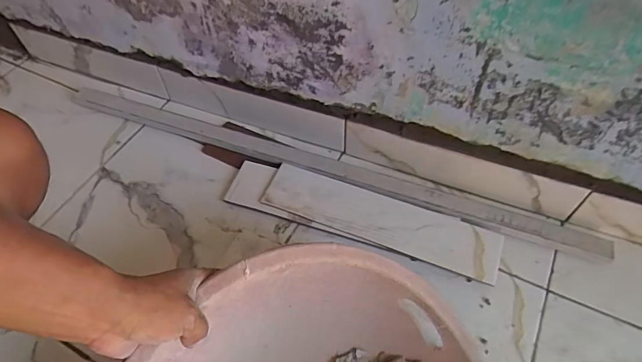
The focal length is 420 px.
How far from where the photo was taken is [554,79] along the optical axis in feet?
1.689

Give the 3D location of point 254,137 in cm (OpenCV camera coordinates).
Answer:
(-13.2, -8.7, 82.3)

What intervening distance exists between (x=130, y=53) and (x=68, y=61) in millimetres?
247

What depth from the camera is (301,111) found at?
0.779m

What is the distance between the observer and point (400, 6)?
1.723 ft

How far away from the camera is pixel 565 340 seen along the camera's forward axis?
0.601 m

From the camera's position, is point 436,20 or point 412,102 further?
point 412,102

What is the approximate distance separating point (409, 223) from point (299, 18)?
0.366 meters

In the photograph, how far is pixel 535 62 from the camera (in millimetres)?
508

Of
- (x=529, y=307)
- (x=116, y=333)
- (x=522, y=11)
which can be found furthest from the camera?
(x=529, y=307)

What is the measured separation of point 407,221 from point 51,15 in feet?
2.804

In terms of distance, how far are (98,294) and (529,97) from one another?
0.541 meters

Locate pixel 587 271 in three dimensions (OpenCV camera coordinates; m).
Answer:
(0.417, 0.142, 0.652)

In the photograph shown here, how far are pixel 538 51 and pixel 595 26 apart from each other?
60 mm

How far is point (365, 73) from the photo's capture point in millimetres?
642

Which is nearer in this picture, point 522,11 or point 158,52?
point 522,11

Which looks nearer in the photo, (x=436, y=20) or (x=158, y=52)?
(x=436, y=20)

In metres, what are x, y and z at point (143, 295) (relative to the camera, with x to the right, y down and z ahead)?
(-0.150, 0.097, 0.352)

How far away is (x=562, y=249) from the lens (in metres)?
0.667

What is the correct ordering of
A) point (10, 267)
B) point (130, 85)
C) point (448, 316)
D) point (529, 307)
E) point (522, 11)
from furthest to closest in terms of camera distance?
point (130, 85) > point (529, 307) > point (448, 316) > point (522, 11) > point (10, 267)

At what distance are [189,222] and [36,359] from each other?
0.291m

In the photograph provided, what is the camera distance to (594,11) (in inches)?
17.21

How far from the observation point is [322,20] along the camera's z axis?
59.3 cm
